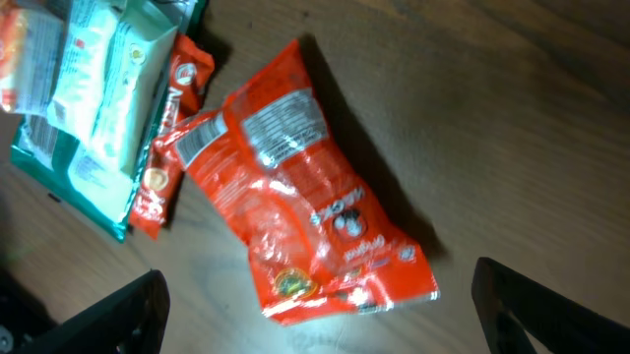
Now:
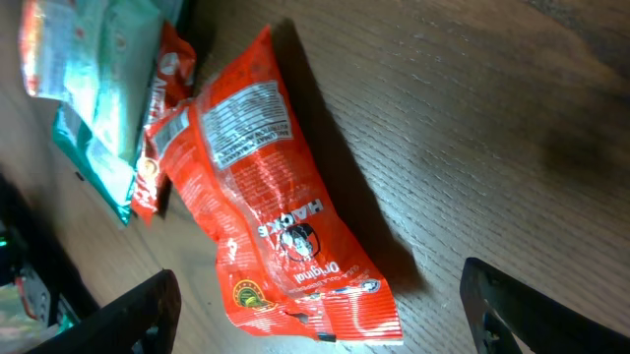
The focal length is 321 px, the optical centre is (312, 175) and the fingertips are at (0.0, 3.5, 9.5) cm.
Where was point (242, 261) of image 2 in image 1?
[284, 253]
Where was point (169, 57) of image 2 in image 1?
[186, 68]
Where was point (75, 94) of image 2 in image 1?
[67, 108]
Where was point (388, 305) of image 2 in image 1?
[422, 266]
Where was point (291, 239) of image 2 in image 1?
[343, 222]
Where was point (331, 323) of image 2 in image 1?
[373, 291]
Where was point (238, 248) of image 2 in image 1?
[280, 241]
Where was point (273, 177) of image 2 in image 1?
[322, 171]
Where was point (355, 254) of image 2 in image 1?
[392, 228]
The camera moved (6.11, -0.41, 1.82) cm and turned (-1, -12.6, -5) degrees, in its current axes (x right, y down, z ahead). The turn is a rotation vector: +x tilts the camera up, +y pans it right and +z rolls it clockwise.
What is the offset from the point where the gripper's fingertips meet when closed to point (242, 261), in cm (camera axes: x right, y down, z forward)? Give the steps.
In image 1: (284, 253)
Lens distortion: small
With the camera's turn undone = (284, 253) rotated by (1, 12.6, 5) degrees = (348, 248)
Parallax in x = 348 - 242 = 106 px
Pixels from centre = 348 - 312 = 36 px
Depth = (focal length · move right - pixels from centre · move ahead) / parallax = (321 · 6.11 - 36 · 1.82) / 106 = (1961.31 - 65.52) / 106 = 1895.79 / 106 = 17.9 cm
Right of the camera = (x - centre x) · depth / focal length = (242 - 312) · 17.9 / 321 = -3.9 cm
Down from the camera = (y - centre y) · depth / focal length = (261 - 175) · 17.9 / 321 = 4.8 cm
From the fingertips = (right, down, depth) - fingertips = (-3.9, 4.8, 17.9) - (0.0, 3.5, 9.5) = (-3.9, 1.3, 8.4) cm
Between the fingers? no
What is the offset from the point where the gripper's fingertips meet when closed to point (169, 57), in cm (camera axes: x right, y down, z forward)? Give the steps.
In image 1: (186, 68)
Lens distortion: small
With the camera's turn undone = (186, 68) rotated by (1, 12.6, 5) degrees = (271, 61)
Parallax in x = 271 - 169 = 102 px
Pixels from centre = 271 - 312 = -41 px
Depth = (focal length · move right - pixels from centre · move ahead) / parallax = (321 · 6.11 - (-41) · 1.82) / 102 = (1961.31 - (-74.62)) / 102 = 2035.93 / 102 = 20.0 cm
Right of the camera = (x - centre x) · depth / focal length = (169 - 312) · 20.0 / 321 = -8.9 cm
Down from the camera = (y - centre y) · depth / focal length = (57 - 175) · 20.0 / 321 = -7.4 cm
From the fingertips = (right, down, depth) - fingertips = (-8.9, -7.4, 20.0) - (0.0, 3.5, 9.5) = (-8.9, -10.9, 10.5) cm
Between the fingers? no
